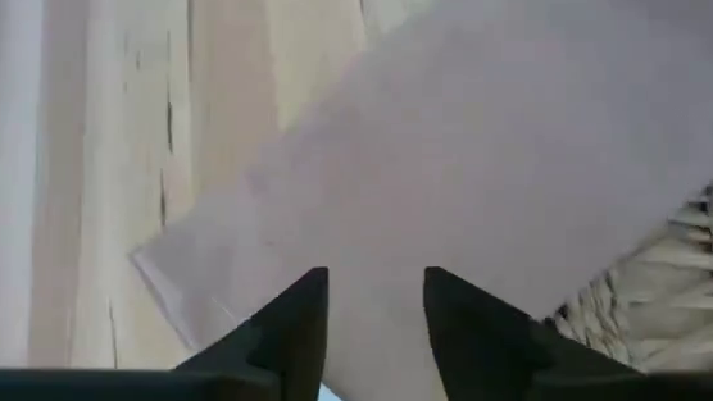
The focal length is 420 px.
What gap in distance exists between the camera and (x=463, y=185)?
0.543 ft

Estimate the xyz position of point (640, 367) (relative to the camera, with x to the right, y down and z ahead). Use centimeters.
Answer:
(9.7, 5.7, 14.2)

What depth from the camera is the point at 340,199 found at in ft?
0.566

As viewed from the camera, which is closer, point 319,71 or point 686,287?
point 686,287

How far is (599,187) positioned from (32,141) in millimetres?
262

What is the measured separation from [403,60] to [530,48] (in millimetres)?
51

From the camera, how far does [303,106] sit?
0.184m

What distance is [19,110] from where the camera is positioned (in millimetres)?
212

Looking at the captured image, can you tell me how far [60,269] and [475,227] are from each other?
0.187 metres

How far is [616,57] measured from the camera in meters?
0.164

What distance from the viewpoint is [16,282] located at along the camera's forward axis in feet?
0.624

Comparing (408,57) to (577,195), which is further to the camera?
(408,57)

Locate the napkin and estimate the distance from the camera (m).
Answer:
(468,172), 0.166 m

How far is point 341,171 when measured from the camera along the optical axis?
17.5 centimetres

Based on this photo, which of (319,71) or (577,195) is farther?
(319,71)

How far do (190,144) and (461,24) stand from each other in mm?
131

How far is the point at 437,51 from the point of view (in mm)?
179

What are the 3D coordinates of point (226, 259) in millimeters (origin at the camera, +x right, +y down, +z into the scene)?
(-56, 25, 175)
